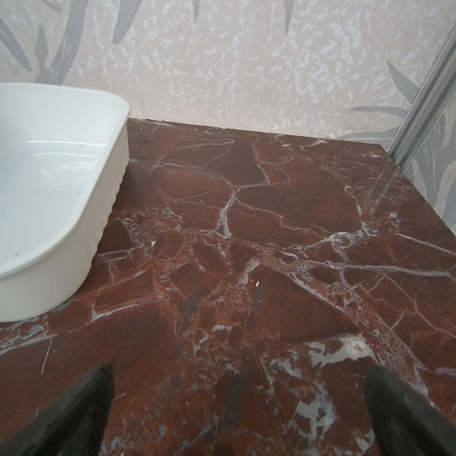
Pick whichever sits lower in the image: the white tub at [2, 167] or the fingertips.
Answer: the fingertips
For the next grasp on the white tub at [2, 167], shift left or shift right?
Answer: left
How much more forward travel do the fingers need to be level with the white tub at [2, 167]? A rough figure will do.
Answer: 0.22 m
